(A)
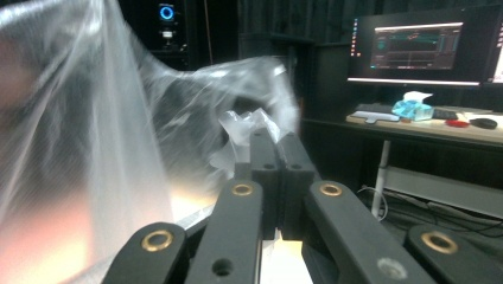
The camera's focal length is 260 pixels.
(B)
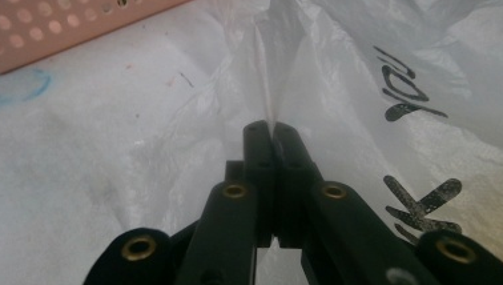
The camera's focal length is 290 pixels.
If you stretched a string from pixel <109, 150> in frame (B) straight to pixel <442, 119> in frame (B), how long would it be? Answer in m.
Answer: 0.20
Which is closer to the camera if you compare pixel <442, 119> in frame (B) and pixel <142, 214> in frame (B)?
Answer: pixel <142, 214> in frame (B)
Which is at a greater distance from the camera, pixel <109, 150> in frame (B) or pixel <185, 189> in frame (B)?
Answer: pixel <109, 150> in frame (B)
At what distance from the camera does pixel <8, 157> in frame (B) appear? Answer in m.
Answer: 0.17
